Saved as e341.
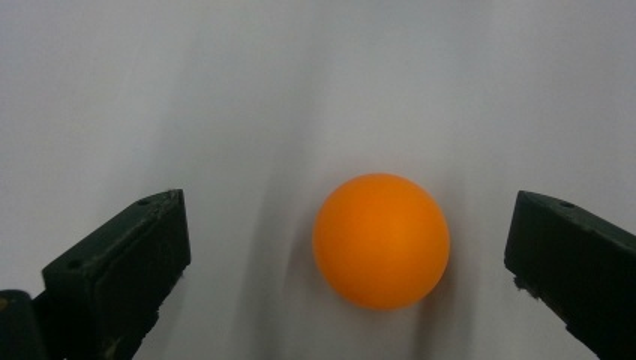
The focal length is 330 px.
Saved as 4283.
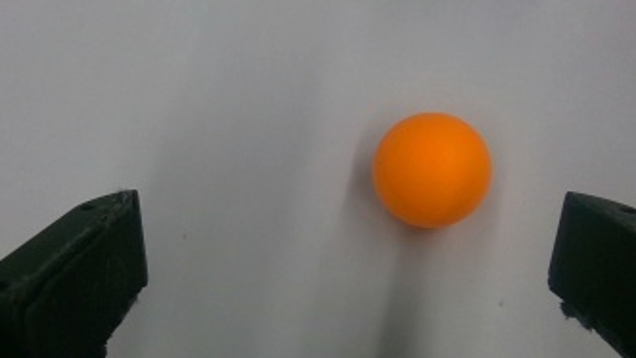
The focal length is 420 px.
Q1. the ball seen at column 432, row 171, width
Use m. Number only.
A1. 0.038

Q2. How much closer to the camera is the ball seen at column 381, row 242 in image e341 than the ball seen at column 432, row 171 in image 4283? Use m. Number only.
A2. 0.047

